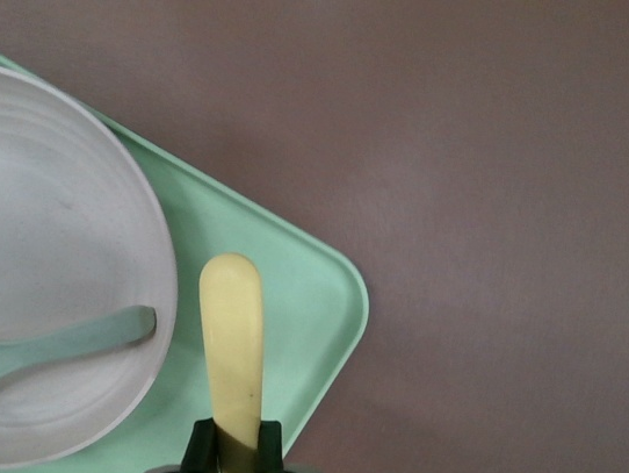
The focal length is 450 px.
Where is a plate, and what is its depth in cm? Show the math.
Position in the image: (30, 231)
Edges: (35, 78), (35, 461)
Size in the image = 461 - 78 = 383 px
True size ~ 19.2 cm
Distance = focal length * true size / size in the image = 450 * 19.2 / 383 = 22.6 cm
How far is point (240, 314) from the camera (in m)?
0.131
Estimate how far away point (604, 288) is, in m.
0.240
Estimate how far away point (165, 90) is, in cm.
22.6
